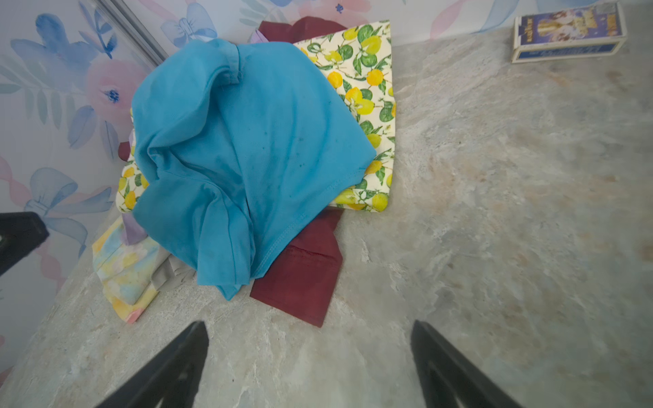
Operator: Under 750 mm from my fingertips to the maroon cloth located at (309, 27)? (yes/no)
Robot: yes
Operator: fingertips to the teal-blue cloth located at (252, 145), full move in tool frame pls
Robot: 0.063 m left, 0.025 m up and 0.208 m forward
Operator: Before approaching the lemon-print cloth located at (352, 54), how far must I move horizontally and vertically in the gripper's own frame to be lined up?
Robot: 0.064 m right and 0.119 m up
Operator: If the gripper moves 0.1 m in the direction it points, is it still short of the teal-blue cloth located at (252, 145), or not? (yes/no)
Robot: yes
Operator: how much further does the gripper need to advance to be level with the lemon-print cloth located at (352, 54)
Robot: 0.305 m
